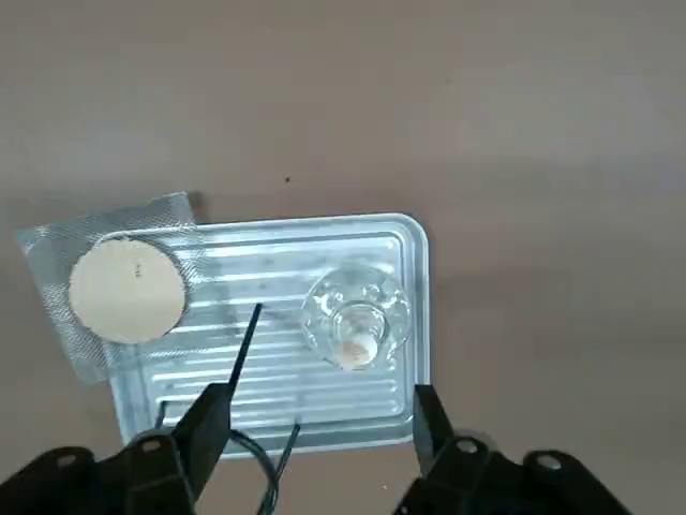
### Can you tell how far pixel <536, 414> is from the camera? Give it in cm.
37.4 cm

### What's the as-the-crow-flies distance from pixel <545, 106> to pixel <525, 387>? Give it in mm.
236 mm

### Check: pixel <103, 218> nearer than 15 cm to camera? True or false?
false

